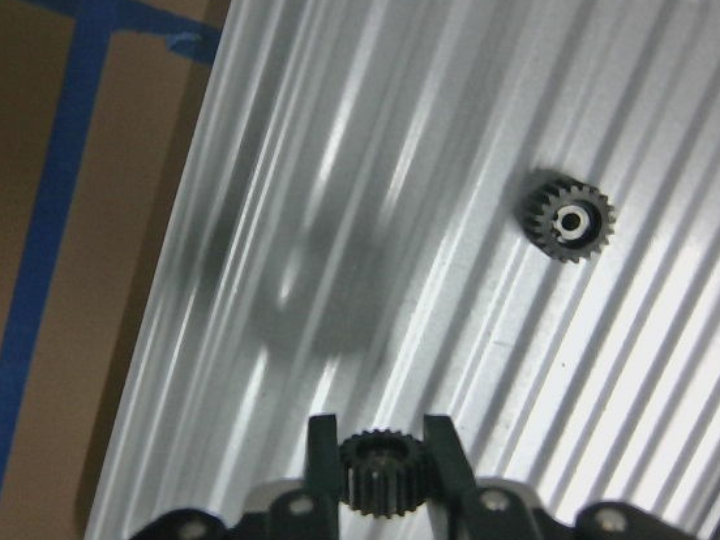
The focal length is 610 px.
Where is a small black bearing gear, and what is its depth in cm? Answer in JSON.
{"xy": [569, 218], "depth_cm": 16.3}
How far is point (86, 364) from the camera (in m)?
0.184
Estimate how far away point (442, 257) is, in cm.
17.4
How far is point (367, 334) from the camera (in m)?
0.179
